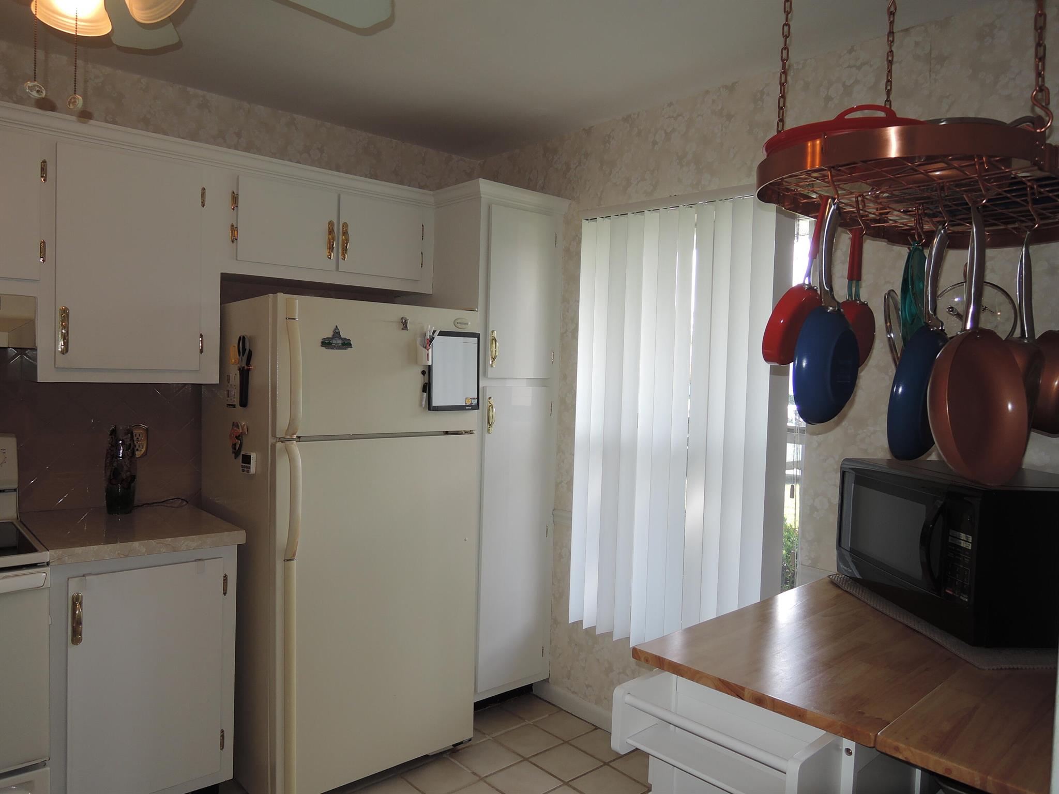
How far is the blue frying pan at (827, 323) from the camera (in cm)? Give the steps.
Opposite edges: (837, 202), (809, 425)
Actual size ≈ 36.0 cm
Apparent size = √((837 - 809)² + (425 - 202)²) = 225 px
Focal length ≈ 730 px
Depth = focal length · actual size / apparent size = 730 · 36.0 / 225 = 116.8 cm
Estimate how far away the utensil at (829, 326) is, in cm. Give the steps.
Opposite edges: (834, 200), (816, 425)
Actual size ≈ 36.3 cm
Apparent size = √((834 - 816)² + (425 - 200)²) = 226 px
Depth = focal length · actual size / apparent size = 730 · 36.3 / 226 = 117.3 cm
